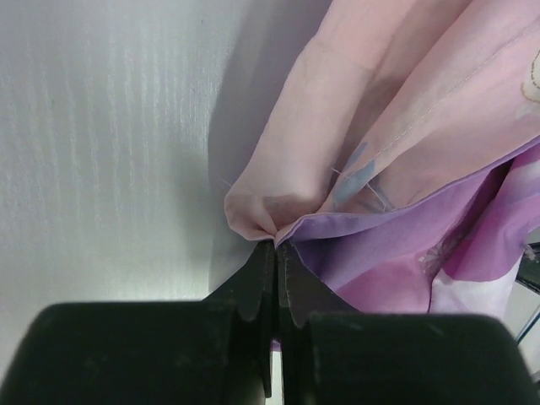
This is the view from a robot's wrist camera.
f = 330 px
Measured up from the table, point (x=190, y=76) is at 0 mm.
